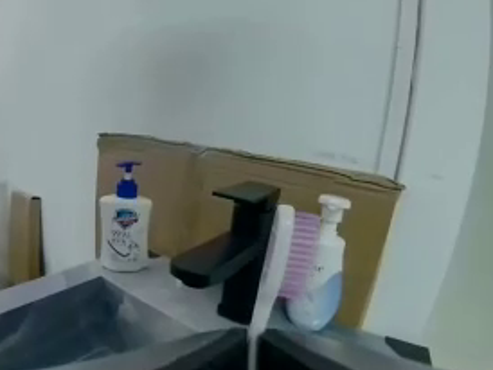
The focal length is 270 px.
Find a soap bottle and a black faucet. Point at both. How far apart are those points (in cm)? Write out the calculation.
Soap bottle: pixel (126, 212), depth ≈ 37.1 cm
Black faucet: pixel (231, 257), depth ≈ 24.5 cm
Offset in the image plane ≈ 16.5 cm
Depth offset = 37.1 − 24.5 = 12.6 cm
Distance = √(offset in the image plane² + depth offset²) = √(16.5² + 12.6²) = 20.8 cm
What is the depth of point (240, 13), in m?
0.417
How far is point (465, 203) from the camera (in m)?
0.289
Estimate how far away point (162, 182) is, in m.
0.486
